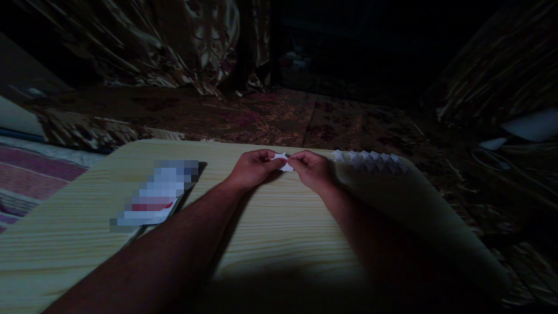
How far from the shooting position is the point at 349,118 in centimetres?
94.6

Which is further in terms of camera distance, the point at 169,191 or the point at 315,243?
the point at 169,191

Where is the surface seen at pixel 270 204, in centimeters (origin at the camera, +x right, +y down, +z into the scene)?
(-1.5, 12.4, 28.6)

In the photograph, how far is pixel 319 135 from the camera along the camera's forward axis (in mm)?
783

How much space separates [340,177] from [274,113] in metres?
0.749

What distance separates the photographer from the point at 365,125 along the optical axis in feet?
2.917

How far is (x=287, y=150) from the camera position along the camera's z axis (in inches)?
15.36

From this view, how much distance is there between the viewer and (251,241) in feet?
0.788

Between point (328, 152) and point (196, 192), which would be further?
point (328, 152)

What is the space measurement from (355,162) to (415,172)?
18.8 centimetres

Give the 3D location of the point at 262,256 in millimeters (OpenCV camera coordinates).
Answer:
(-24, 202, 224)

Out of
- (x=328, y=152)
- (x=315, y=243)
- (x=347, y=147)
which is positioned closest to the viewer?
(x=315, y=243)

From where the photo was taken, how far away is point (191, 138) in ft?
2.336

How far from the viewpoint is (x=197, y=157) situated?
1.195 ft

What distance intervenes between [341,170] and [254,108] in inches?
32.18

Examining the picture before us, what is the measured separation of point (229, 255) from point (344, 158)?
0.362 m

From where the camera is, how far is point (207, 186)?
0.321 m

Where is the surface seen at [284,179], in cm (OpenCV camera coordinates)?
(1.3, 6.8, 32.6)

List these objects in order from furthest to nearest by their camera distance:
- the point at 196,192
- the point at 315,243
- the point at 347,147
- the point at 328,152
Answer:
the point at 347,147
the point at 328,152
the point at 196,192
the point at 315,243

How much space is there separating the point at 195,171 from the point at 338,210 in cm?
32.3

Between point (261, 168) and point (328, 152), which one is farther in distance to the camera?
point (328, 152)

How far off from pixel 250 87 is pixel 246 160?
109.5 cm

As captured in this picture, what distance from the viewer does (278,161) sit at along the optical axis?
28.7cm
